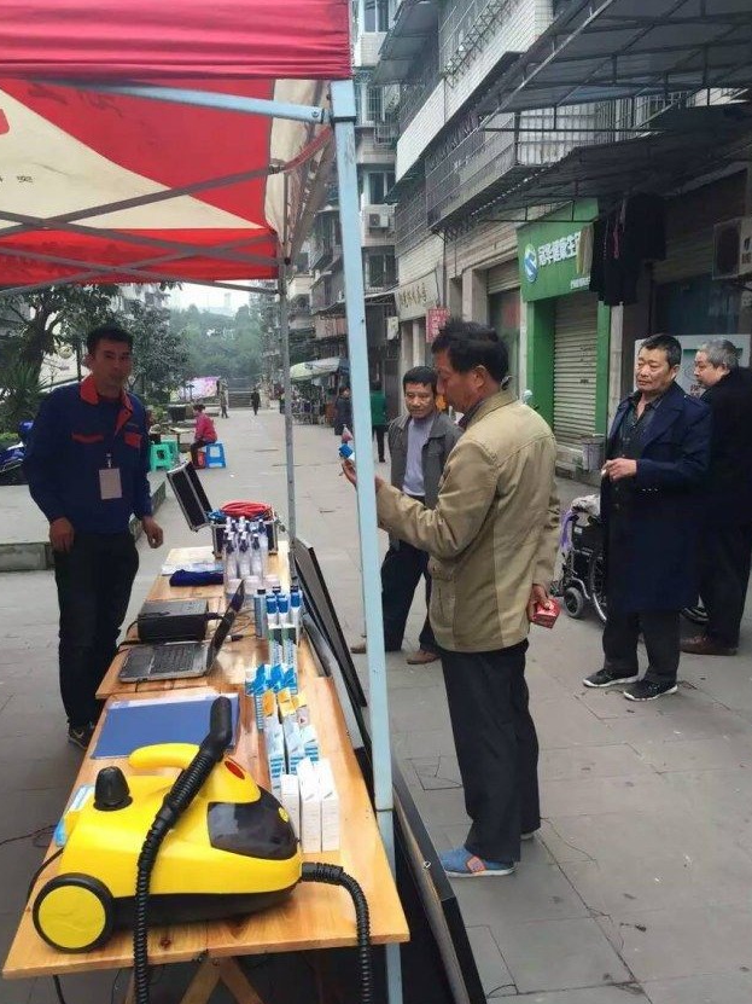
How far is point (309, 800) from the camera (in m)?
1.842
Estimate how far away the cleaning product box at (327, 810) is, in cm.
185.5
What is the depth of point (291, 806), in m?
1.830
